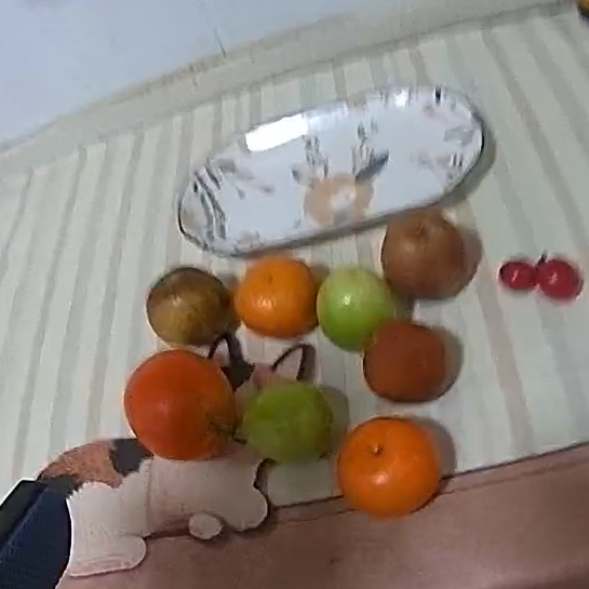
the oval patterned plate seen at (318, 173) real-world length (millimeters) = 280
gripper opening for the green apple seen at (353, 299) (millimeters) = 54
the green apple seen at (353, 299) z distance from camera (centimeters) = 44.6
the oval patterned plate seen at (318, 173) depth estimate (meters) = 0.596
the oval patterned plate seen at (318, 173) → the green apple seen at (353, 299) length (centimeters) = 19.0
